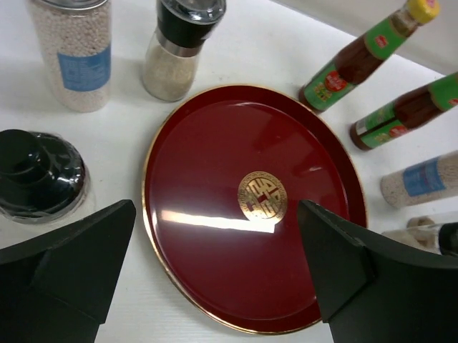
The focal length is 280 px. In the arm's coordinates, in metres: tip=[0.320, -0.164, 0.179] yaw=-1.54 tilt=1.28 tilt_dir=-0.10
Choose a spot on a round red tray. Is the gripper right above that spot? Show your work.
Round red tray: pixel (234, 158)
Spot straight below the gripper: (158, 244)
Error right in the picture ≈ 0.088 m
Error up in the picture ≈ 0.111 m
Picture right, in the arm's axes = (cos(yaw), sin(yaw)) = (cos(-1.54), sin(-1.54)) = (0.031, -1.000)
Picture up, in the arm's axes = (-sin(yaw), cos(yaw)) = (1.000, 0.031)
Move = error right × picture right + error up × picture up = 0.088 × (0.031, -1.000) + 0.111 × (1.000, 0.031) = (0.114, -0.085) m
New position = tip + move = (0.320, -0.164) + (0.114, -0.085) = (0.434, -0.249) m
Distance to move = √(0.114² + (-0.085)²) = 0.142 m
Lined up (within 0.02 m)? 0.142 ≥ 0.02, so no
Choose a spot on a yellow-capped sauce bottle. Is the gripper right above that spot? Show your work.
Yellow-capped sauce bottle: pixel (360, 58)
Spot straight below the gripper: (158, 244)
Error right in the picture ≈ 0.207 m
Error up in the picture ≈ 0.218 m
Picture right, in the arm's axes = (cos(yaw), sin(yaw)) = (cos(-1.54), sin(-1.54)) = (0.031, -1.000)
Picture up, in the arm's axes = (-sin(yaw), cos(yaw)) = (1.000, 0.031)
Move = error right × picture right + error up × picture up = 0.207 × (0.031, -1.000) + 0.218 × (1.000, 0.031) = (0.224, -0.200) m
New position = tip + move = (0.320, -0.164) + (0.224, -0.200) = (0.544, -0.364) m
Distance to move = √(0.224² + (-0.200)²) = 0.300 m
Lined up (within 0.02 m)? 0.300 ≥ 0.02, so no
